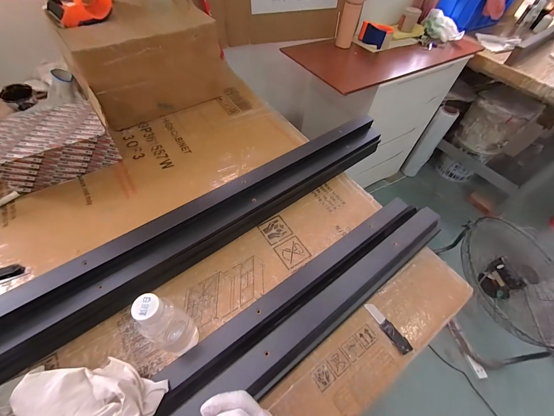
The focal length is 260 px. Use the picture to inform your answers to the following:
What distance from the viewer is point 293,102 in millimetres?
1313

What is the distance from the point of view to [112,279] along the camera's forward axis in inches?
17.22

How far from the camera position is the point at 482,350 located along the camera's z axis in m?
1.176

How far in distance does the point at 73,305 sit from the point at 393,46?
1.400 meters

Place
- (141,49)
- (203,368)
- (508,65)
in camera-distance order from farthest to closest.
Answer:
(508,65)
(141,49)
(203,368)

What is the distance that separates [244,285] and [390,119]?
1142 millimetres

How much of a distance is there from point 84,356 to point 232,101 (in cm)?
76.1

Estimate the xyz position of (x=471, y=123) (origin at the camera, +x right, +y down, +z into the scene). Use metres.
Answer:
(1.146, -0.498, 1.510)

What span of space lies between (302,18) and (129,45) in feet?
2.437

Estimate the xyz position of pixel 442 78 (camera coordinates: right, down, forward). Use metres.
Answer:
(0.763, -0.595, 1.179)

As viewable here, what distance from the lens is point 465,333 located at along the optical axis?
46.95 inches

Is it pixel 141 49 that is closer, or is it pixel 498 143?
pixel 141 49

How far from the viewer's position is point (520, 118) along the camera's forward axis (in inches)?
51.41

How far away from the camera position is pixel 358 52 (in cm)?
111.6

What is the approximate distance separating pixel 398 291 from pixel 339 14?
1.088m

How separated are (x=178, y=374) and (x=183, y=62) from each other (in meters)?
0.757

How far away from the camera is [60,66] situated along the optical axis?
29.96 inches

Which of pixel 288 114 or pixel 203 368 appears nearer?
pixel 203 368

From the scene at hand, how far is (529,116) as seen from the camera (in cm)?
130.7

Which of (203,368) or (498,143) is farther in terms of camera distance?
(498,143)

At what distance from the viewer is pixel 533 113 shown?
1.312 meters

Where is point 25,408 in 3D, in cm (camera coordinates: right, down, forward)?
(-32.9, 26.2, 33.4)

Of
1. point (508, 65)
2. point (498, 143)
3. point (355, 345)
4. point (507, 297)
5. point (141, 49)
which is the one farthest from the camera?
point (498, 143)
